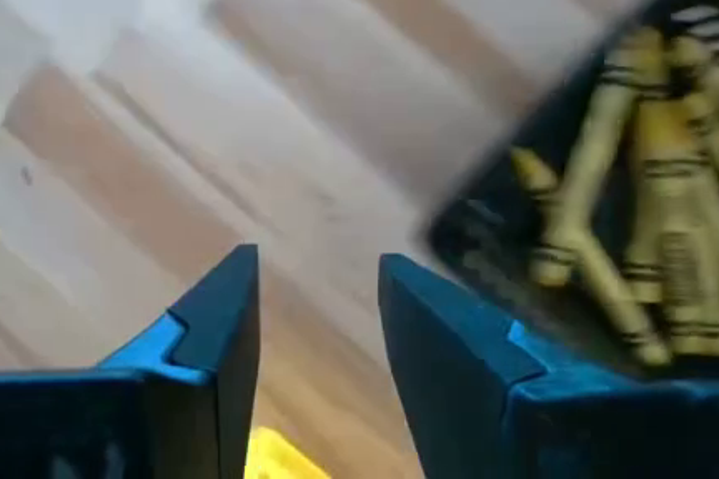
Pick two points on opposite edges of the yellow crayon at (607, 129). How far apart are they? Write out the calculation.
Real span ≈ 8.7 cm
Endpoints: (534, 279), (656, 31)
Span in the image = √((656 - 534)² + (279 - 31)²) = 276 px
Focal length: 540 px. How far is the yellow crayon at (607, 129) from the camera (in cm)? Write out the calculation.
Depth = focal length × real span / span in the image = 540 × 8.7 / 276 = 17.0 cm
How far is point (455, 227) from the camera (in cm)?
16.1
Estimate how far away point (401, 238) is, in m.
0.207
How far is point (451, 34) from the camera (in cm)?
18.9
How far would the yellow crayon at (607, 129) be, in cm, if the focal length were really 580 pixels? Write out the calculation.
Depth = focal length × real span / span in the image = 580 × 8.7 / 276 = 18.3 cm
